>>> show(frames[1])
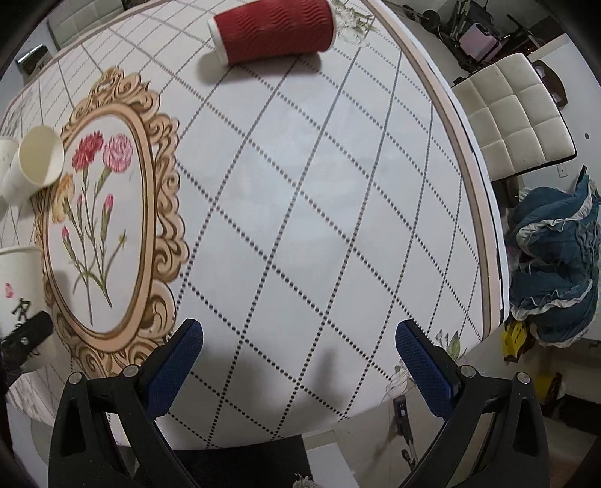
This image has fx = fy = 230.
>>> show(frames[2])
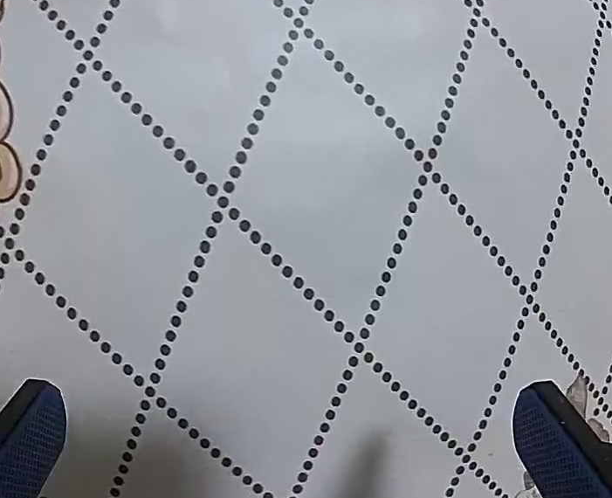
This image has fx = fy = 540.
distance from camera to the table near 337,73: 17.0 centimetres
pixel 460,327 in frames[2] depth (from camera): 18.3 centimetres
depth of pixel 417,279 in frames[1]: 20.3 centimetres
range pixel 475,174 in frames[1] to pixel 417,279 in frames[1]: 17.9 centimetres
